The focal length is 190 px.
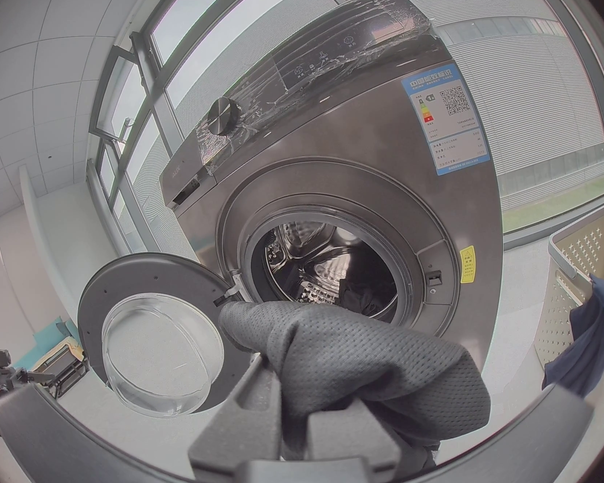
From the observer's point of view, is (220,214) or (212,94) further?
(212,94)

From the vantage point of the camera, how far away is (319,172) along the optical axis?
0.771ft

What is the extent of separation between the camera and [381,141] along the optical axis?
0.610 ft

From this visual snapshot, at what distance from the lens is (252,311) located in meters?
0.086

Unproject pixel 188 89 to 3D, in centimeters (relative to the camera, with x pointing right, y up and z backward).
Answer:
(-85.0, 116.6, -103.4)

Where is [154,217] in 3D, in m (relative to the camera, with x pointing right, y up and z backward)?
(-1.815, 0.298, -1.928)

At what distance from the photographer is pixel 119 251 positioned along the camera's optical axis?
99.84 inches

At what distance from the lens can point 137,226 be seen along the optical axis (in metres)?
2.047

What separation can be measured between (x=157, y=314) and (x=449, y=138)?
1.790 ft

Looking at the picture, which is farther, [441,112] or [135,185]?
[135,185]

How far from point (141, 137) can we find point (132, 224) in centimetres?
138.3

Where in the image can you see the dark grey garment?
(368,363)

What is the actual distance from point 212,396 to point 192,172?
54.1 cm

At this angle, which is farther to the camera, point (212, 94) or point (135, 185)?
point (135, 185)

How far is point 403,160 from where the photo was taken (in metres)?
0.185

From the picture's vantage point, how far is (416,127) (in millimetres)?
164

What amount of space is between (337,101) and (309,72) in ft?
0.160

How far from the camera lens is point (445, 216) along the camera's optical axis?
0.627 feet
